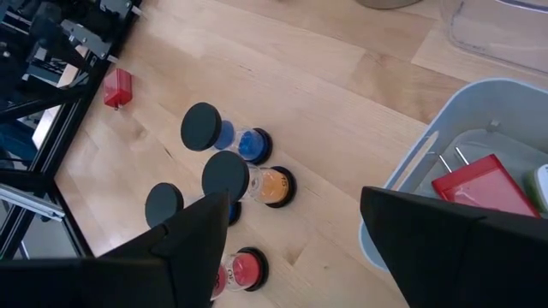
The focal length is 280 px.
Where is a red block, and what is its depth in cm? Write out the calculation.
Pixel: (116, 81)
Endpoints: (118, 68), (118, 107)
Span in pixels = 107 − 68 = 39 px
Actual span ≈ 6.9 cm
Distance from the camera = focal length × actual span / span in pixels = 280 × 6.9 / 39 = 49.5 cm
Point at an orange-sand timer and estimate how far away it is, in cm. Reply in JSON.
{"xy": [267, 184], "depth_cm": 27.3}
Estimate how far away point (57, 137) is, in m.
0.583
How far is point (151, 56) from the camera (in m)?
0.496
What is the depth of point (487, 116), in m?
0.203
